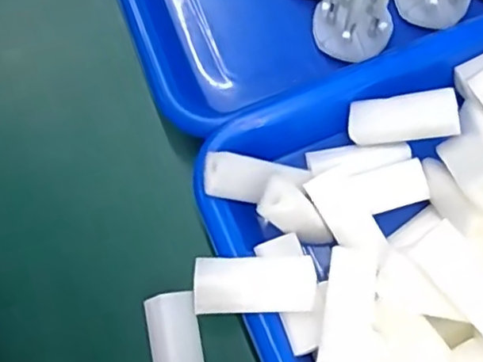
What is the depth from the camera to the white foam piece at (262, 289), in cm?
23.3
